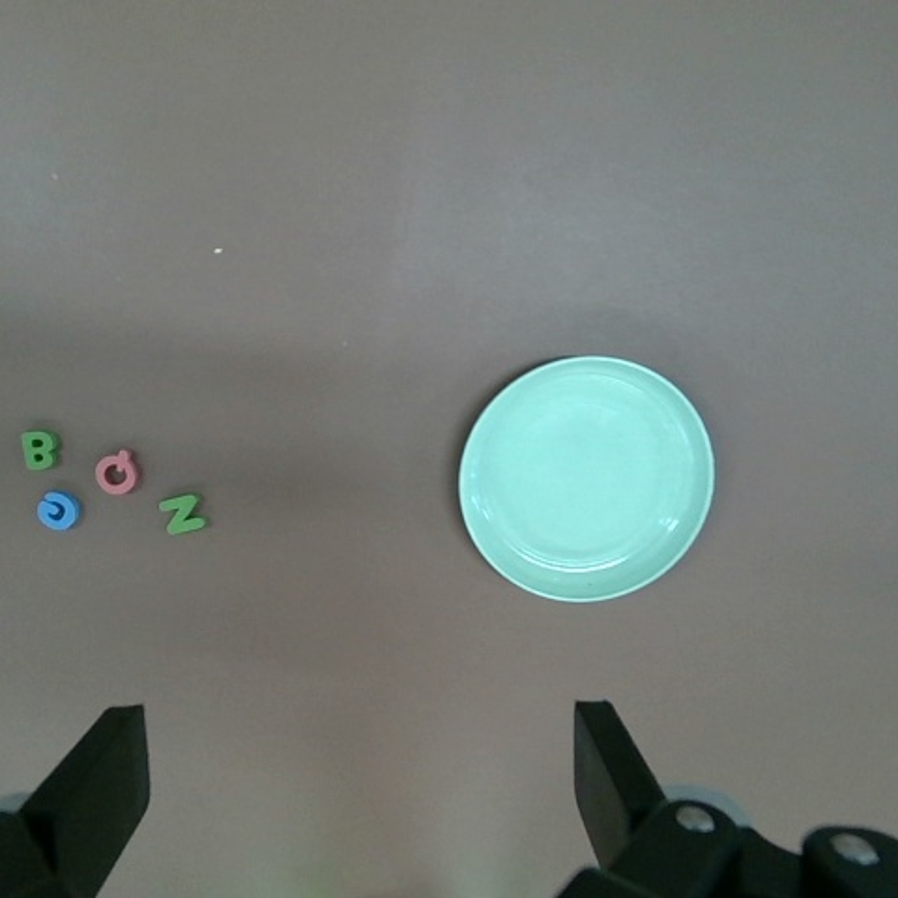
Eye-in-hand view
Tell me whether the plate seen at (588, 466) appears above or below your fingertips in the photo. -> In the photo, the plate seen at (588, 466) is above the fingertips.
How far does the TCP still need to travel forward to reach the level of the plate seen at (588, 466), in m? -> I'd say 0.420 meters.
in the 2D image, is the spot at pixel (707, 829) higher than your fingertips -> No.
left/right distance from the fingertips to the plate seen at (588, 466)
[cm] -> 15.9 centimeters to the right, roughly.
